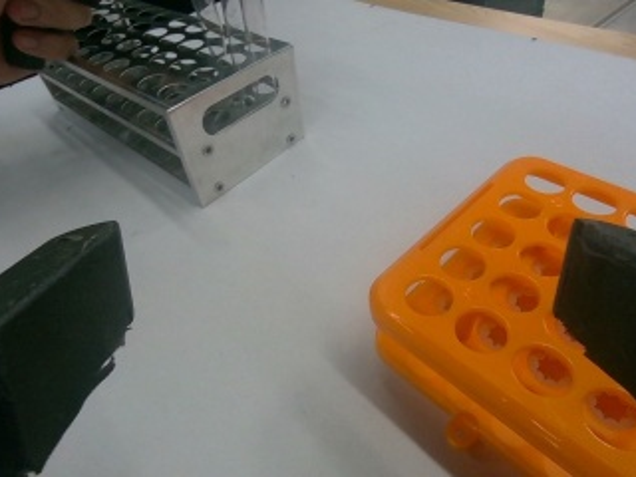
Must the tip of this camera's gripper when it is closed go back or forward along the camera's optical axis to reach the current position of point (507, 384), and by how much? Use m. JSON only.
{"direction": "forward", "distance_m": 0.027}

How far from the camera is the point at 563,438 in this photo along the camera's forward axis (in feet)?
0.419

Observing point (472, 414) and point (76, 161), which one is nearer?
point (472, 414)

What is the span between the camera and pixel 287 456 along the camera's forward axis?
17.8 cm

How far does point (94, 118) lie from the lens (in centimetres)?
35.6

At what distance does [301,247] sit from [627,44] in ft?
1.326

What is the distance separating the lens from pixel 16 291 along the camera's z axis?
61mm

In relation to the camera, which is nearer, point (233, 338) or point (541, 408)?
point (541, 408)

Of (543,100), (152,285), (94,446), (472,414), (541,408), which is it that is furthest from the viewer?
(543,100)

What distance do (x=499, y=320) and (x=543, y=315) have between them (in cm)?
1.5

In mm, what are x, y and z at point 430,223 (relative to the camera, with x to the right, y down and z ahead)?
(67, -9, 260)

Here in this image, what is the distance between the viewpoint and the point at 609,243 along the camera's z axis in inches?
2.83

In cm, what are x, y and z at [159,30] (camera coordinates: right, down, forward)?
(-12.2, -16.0, 33.0)

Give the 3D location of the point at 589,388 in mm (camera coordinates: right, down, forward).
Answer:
(85, 47, 136)

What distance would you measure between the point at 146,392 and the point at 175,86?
0.176 meters

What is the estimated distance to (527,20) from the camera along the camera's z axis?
0.484 m

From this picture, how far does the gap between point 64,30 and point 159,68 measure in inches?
2.76

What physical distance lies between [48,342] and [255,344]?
0.158 m

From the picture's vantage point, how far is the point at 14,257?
0.915 feet

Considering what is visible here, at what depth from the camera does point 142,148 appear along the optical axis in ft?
1.031

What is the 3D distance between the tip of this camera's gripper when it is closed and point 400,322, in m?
0.060

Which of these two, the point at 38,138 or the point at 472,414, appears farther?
the point at 38,138

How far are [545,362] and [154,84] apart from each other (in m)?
0.256

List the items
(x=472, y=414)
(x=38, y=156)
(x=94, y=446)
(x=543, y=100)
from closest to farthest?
1. (x=472, y=414)
2. (x=94, y=446)
3. (x=543, y=100)
4. (x=38, y=156)

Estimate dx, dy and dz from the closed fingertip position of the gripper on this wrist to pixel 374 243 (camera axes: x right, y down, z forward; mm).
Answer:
(26, -4, 142)

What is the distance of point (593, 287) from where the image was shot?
7.6 centimetres

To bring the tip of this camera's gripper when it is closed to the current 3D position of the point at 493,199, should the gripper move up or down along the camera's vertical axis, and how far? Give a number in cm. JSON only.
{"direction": "up", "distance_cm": 2.4}
